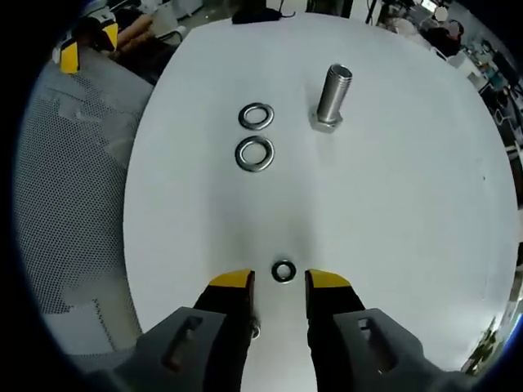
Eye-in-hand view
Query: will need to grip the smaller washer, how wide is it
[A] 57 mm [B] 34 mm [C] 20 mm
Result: C
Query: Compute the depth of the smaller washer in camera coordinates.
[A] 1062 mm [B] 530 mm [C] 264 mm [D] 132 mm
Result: D
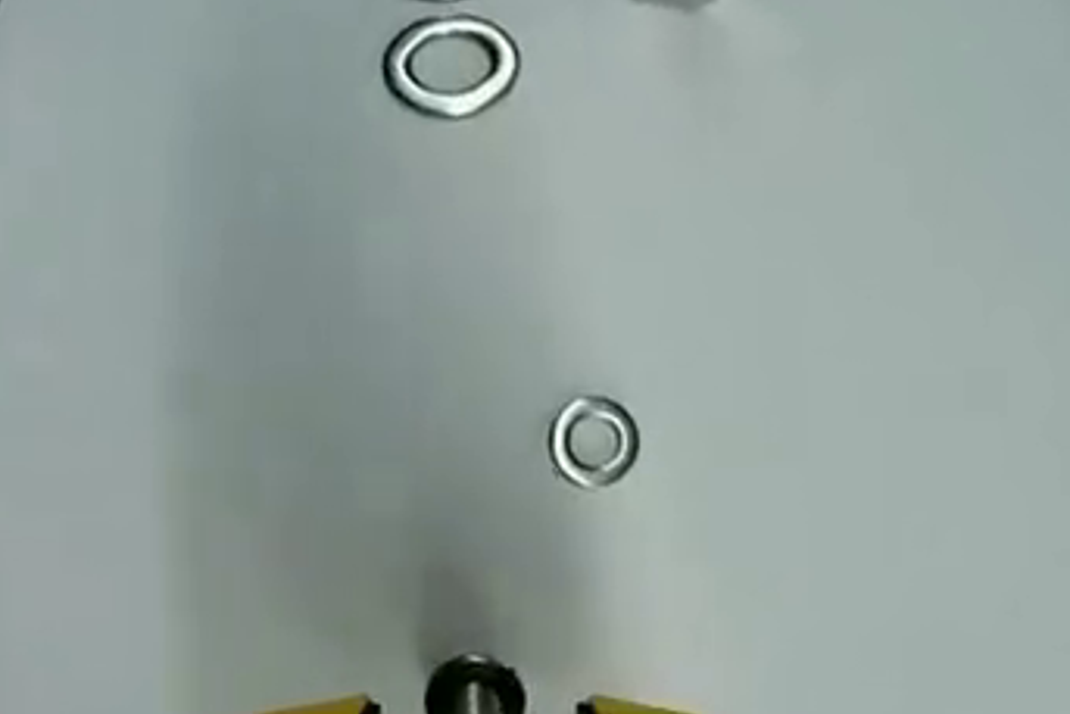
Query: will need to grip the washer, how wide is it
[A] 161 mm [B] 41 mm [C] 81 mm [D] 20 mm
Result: D
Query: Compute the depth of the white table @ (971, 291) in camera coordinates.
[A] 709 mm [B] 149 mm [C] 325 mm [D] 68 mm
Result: B
